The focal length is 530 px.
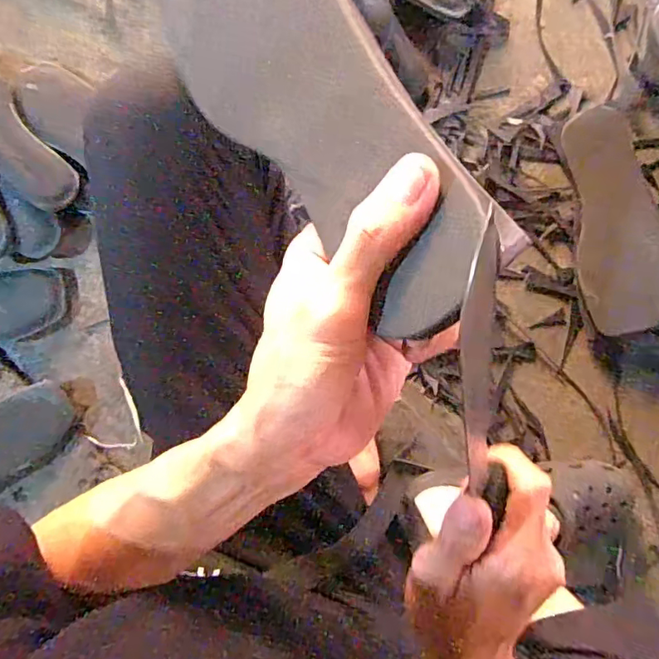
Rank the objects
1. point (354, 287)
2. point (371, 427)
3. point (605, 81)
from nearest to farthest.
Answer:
point (354, 287) → point (371, 427) → point (605, 81)

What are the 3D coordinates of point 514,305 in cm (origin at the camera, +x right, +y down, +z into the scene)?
(22.3, -3.1, 65.4)

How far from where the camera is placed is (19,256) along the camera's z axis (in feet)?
2.119

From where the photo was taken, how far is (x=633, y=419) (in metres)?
0.667

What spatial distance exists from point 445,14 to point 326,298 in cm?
54.2

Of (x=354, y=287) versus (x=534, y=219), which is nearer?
(x=354, y=287)

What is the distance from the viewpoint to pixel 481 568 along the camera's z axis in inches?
12.26

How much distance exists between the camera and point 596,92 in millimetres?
626

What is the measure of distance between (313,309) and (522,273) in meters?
0.500

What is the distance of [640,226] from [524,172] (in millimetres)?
150

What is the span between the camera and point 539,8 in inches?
24.69

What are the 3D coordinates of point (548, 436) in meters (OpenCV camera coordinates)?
(0.262, 0.127, 0.662)

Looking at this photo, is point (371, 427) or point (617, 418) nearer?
point (371, 427)

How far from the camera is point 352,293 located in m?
0.205

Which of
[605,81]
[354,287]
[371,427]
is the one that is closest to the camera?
[354,287]

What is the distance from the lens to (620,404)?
668mm

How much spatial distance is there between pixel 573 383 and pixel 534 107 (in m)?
0.334

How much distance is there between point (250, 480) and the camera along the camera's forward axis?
0.257m

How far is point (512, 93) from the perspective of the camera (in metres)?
0.635

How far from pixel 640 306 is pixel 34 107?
0.766m

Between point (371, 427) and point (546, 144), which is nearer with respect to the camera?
point (371, 427)

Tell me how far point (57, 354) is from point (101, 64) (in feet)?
1.234

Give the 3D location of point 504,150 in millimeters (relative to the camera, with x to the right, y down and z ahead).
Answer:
(208, -216, 639)
